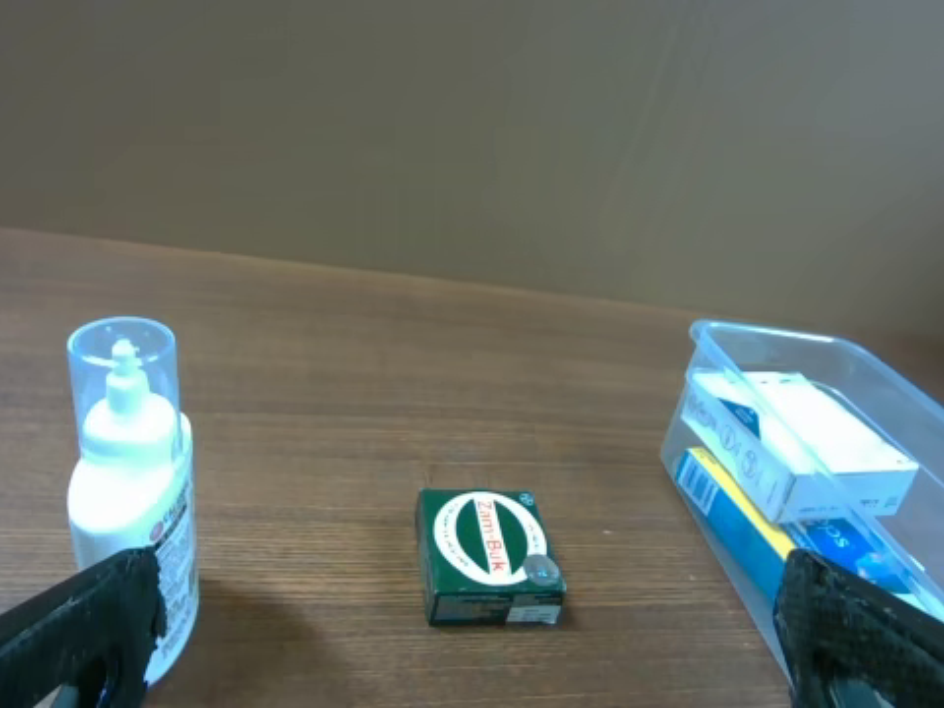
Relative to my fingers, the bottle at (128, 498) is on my left.
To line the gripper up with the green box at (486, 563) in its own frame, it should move 0.2 in right and 5.6 in down.
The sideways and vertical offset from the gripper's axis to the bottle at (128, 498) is 4.2 in left and 2.1 in down.
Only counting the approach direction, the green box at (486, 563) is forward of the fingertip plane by 5.9 in.
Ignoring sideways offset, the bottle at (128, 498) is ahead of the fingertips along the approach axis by 3.3 in.
